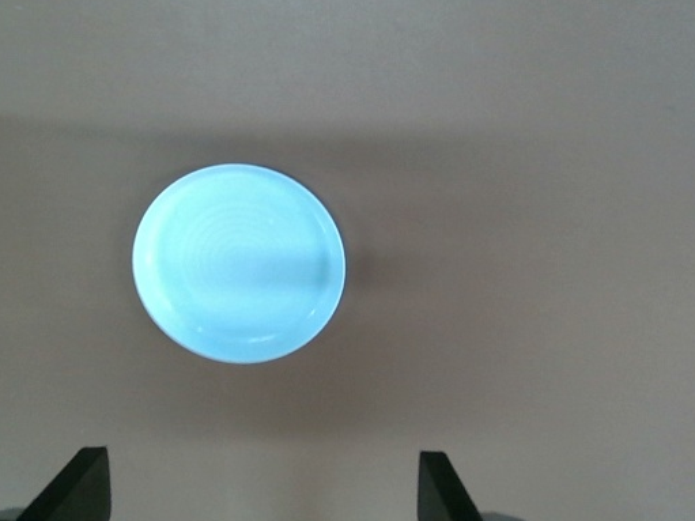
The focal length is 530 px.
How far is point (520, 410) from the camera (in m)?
0.529
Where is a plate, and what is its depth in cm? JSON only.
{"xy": [238, 257], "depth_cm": 47.2}
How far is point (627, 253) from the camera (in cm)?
46.9
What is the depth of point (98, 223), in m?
0.463
